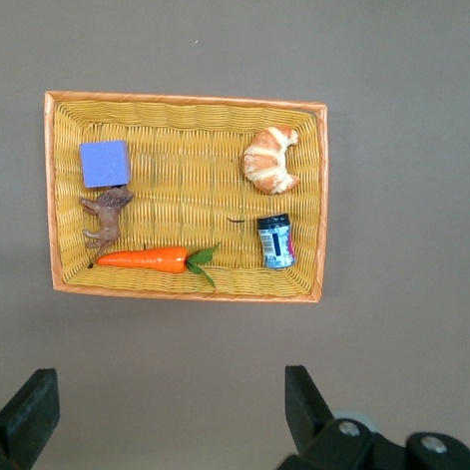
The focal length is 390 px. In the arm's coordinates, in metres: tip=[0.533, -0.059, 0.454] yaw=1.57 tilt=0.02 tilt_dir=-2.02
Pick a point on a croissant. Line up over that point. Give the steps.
Croissant: pixel (263, 158)
Going straight down, the gripper lands at: (195, 239)
Offset right in the image ≈ 0.100 m
Offset up in the image ≈ 0.123 m
Image right, in the arm's axes = (cos(yaw), sin(yaw)) = (cos(1.57), sin(1.57)) = (0.001, 1.000)
Image up, in the arm's axes = (-sin(yaw), cos(yaw)) = (-1.000, 0.001)
Move = offset right × image right + offset up × image up = 0.100 × (0.001, 1.000) + 0.123 × (-1.000, 0.001) = (-0.123, 0.100) m
New position = tip + move = (0.533, -0.059) + (-0.123, 0.100) = (0.410, 0.041) m
Distance to move = √((-0.123)² + 0.100²) = 0.159 m
Lined up already (within 0.02 m)? 0.159 ≥ 0.02, so no
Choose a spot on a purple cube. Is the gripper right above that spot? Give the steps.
Purple cube: pixel (104, 160)
Going straight down, the gripper lands at: (195, 239)
Offset right in the image ≈ -0.124 m
Offset up in the image ≈ 0.121 m
Image right, in the arm's axes = (cos(yaw), sin(yaw)) = (cos(1.57), sin(1.57)) = (0.001, 1.000)
Image up, in the arm's axes = (-sin(yaw), cos(yaw)) = (-1.000, 0.001)
Move = offset right × image right + offset up × image up = -0.124 × (0.001, 1.000) + 0.121 × (-1.000, 0.001) = (-0.121, -0.124) m
New position = tip + move = (0.533, -0.059) + (-0.121, -0.124) = (0.412, -0.183) m
Distance to move = √((-0.121)² + (-0.124)²) = 0.173 m
Lined up (within 0.02 m)? 0.173 ≥ 0.02, so no
